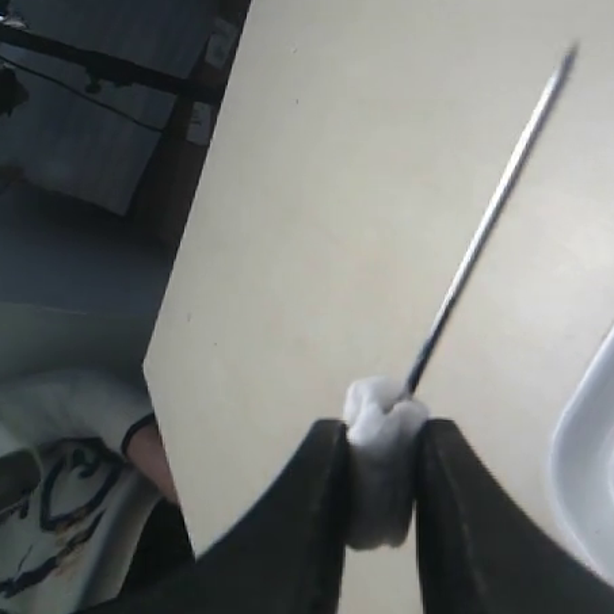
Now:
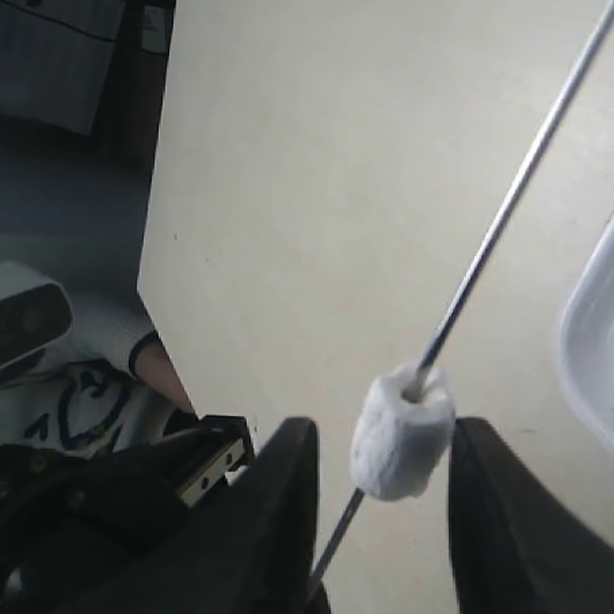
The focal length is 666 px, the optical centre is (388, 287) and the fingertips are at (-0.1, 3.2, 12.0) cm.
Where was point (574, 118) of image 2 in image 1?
[578, 234]
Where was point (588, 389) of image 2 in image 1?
[577, 509]
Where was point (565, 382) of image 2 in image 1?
[553, 497]
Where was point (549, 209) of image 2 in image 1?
[549, 320]
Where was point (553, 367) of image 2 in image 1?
[543, 482]
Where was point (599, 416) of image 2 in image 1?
[582, 535]
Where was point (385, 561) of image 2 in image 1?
out of view
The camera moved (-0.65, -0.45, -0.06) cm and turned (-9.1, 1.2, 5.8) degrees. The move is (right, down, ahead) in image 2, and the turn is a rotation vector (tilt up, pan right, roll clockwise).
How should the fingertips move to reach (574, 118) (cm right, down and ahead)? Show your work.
Same point in image 1: (578, 234)
Lens distortion: small
Without the rotation = (578, 234) rotated by (9.1, -1.2, -5.8) degrees = (556, 107)
Disparity in x = 556 - 574 = -18 px
Pixels from centre = 556 - 388 = 168 px
Depth = (focal length · move right - pixels from centre · move ahead) / disparity = (666 · (-0.65) - 168 · (-0.06)) / (-18) = (-432.9 - (-10.08)) / (-18) = -422.82 / (-18) = 23.5 cm
Right of the camera = (x - centre x) · depth / focal length = (574 - 388) · 23.5 / 666 = 6.6 cm
Down from the camera = (y - centre y) · depth / focal length = (118 - 287) · 23.5 / 666 = -6.0 cm
Offset = (right, down, depth) - fingertips = (6.6, -6.0, 23.5) - (-0.1, 3.2, 12.0) = (6.7, -9.2, 11.5) cm
Between the fingers? no
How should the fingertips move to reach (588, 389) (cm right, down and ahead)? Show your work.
Same point in image 1: (577, 509)
Lens distortion: small, but the parallax is too slight for a reliable depth
Depth ≈ 22.5 cm
Right of the camera = (x - centre x) · depth / focal length = (588 - 388) · 22.5 / 666 = 6.8 cm
Down from the camera = (y - centre y) · depth / focal length = (389 - 287) · 22.5 / 666 = 3.4 cm
Offset = (right, down, depth) - fingertips = (6.8, 3.4, 22.5) - (-0.1, 3.2, 12.0) = (6.9, 0.2, 10.5) cm
Between the fingers? no
